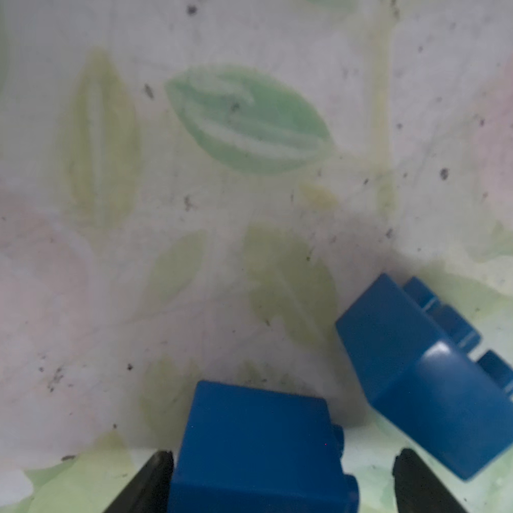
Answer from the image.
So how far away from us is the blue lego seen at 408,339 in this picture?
6.8 cm, roughly.

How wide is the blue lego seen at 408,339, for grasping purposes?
Approximately 2.4 cm.

